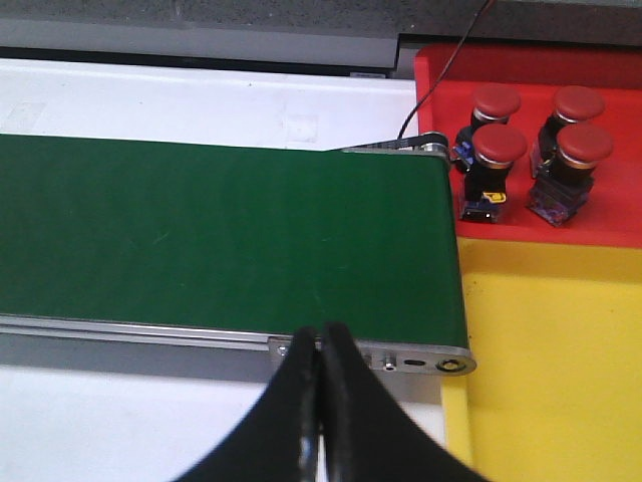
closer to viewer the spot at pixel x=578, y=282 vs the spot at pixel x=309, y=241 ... the spot at pixel x=309, y=241
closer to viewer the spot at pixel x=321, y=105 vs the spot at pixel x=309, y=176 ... the spot at pixel x=309, y=176
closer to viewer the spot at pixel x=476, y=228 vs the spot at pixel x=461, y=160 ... the spot at pixel x=476, y=228
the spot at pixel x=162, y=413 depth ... 12.4 inches
